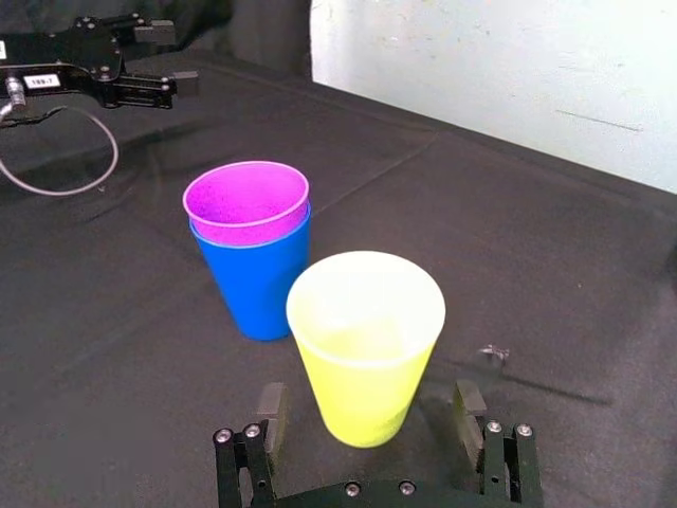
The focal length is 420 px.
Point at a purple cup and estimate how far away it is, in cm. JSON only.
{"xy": [252, 201], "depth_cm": 24.8}
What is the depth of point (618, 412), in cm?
22.0
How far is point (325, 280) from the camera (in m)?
0.188
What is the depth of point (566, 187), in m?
0.391
